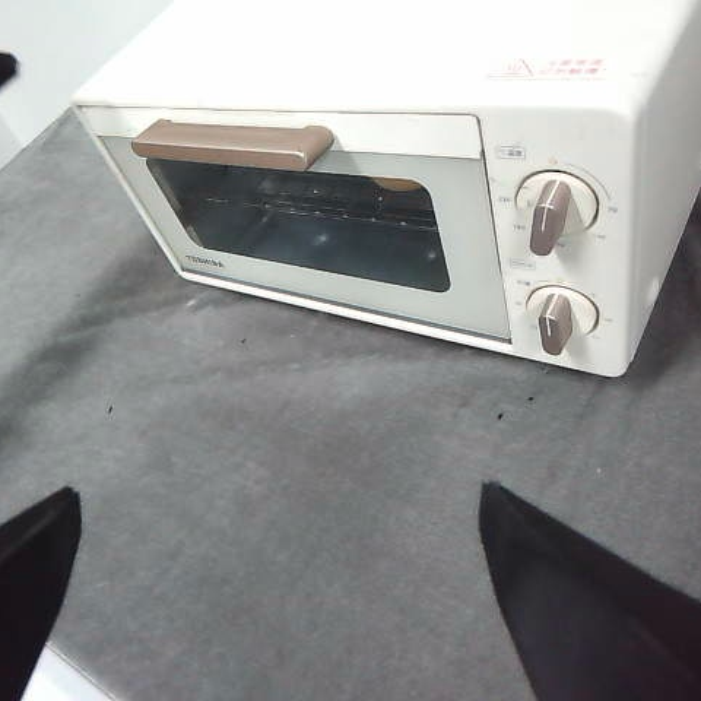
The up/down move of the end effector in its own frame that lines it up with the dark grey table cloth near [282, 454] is 16.1 cm down.
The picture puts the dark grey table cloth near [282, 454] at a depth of 45.4 cm.
